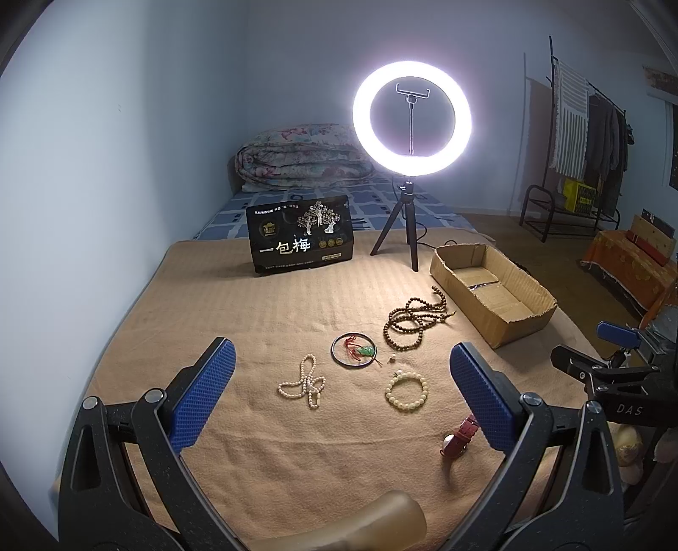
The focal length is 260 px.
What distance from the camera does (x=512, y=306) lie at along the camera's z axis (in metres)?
0.45

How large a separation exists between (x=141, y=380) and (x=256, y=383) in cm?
20.3

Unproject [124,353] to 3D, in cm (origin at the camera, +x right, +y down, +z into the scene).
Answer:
(-39.4, 15.7, 33.7)

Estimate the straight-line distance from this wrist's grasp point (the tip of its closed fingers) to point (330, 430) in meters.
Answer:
0.22

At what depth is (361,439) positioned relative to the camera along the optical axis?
0.27 meters

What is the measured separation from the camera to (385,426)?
27.8 cm

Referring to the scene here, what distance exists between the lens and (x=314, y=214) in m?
0.57

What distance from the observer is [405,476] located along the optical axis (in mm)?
218

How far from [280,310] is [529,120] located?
247.0 cm

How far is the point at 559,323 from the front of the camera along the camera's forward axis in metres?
0.41

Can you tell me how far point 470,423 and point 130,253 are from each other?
2.325ft

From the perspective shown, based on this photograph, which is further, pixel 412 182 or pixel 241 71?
pixel 241 71

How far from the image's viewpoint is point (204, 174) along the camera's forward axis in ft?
2.91

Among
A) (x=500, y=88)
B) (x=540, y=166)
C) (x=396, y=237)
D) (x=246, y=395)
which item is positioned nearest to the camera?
(x=246, y=395)

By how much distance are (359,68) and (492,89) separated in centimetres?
107.9

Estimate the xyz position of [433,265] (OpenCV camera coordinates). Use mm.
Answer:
(206, -6, 548)

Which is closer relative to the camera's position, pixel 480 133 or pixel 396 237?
pixel 396 237

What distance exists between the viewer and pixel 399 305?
48.2cm

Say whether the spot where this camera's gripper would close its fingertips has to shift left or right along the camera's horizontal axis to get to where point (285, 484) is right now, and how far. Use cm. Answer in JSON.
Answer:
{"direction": "left", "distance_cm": 5.9}

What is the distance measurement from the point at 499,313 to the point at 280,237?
19.07 inches

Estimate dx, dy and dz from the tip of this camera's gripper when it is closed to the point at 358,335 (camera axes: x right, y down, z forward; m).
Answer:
(0.032, 0.076, 0.288)

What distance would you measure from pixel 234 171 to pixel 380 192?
77.1cm

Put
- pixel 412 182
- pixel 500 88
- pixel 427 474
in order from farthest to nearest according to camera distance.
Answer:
pixel 500 88
pixel 412 182
pixel 427 474

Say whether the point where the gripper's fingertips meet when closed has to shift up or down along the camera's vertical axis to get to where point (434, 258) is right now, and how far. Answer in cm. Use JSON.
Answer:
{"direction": "up", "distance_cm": 5.5}

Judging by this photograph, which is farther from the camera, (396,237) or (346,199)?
(396,237)

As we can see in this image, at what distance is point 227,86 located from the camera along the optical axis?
996 mm

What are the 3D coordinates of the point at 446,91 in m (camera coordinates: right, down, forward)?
(0.226, -0.371, 0.424)
